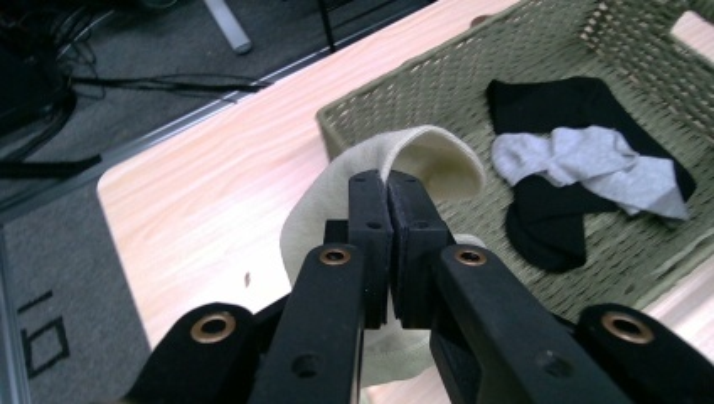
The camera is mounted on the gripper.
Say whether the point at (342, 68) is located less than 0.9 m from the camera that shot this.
Yes.
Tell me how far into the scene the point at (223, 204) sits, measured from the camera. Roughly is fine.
About 0.42 m from the camera.
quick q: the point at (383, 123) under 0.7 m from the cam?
Yes.
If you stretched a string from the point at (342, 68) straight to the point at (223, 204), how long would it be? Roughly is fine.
That's roughly 0.24 m.
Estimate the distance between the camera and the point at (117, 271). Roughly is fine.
1.07 m from the camera.
